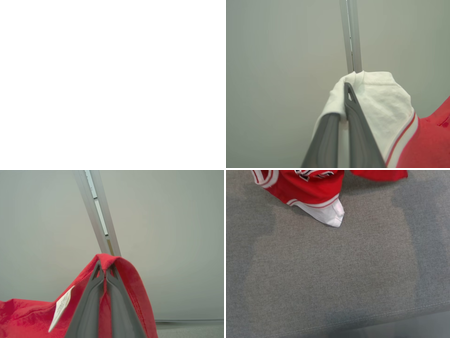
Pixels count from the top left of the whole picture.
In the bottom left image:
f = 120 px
### Depth reading at point (112, 221)?
~46.6 centimetres

### Check whether point (67, 267) lies at a greater depth than point (171, 213).
yes

### Check which of point (188, 299) and point (23, 177) is farther from the camera.
point (188, 299)

### Find the real distance, not the image one, between point (23, 177) and point (171, 213).
~59.7 centimetres

### What distance is point (137, 258) from the camera at?
~51.9 centimetres

### the camera and point (73, 223) more than 26 centimetres apart?
yes

